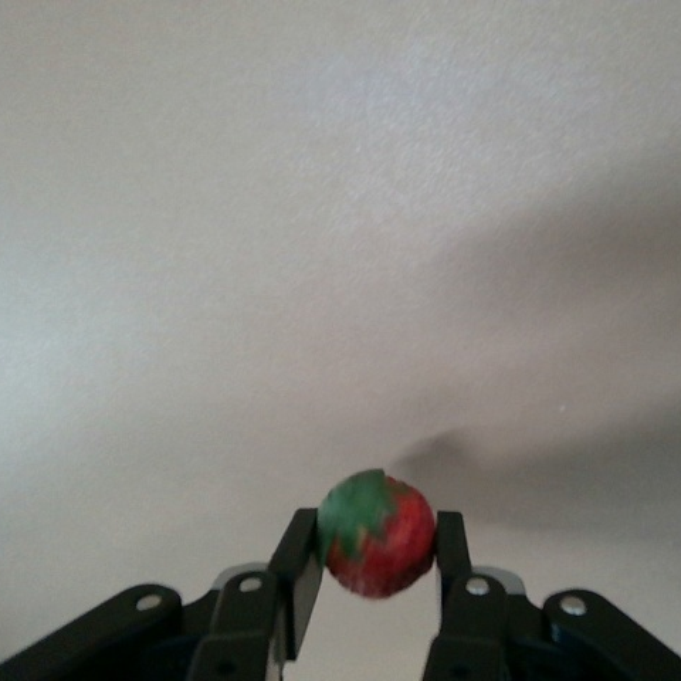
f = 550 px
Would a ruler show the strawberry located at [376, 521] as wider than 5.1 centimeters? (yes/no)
No.
